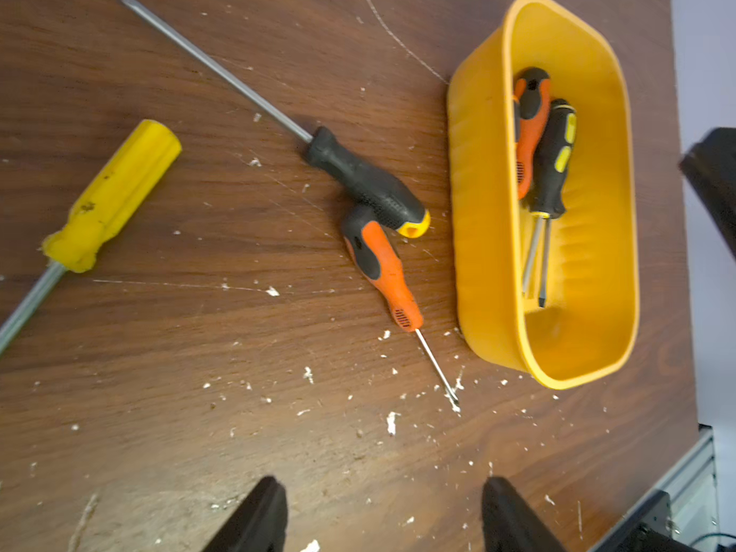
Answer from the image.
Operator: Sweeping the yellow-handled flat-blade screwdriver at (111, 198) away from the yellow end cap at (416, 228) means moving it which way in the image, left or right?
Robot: Left.
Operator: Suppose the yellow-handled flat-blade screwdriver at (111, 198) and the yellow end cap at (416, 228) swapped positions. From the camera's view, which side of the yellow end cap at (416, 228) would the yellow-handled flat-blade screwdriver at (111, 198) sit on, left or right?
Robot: Right.
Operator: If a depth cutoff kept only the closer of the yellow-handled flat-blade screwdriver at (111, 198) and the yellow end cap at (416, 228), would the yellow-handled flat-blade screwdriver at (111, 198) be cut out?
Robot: No.
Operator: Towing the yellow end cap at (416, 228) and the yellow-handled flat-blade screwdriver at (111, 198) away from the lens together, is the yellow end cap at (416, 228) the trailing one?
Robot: No.
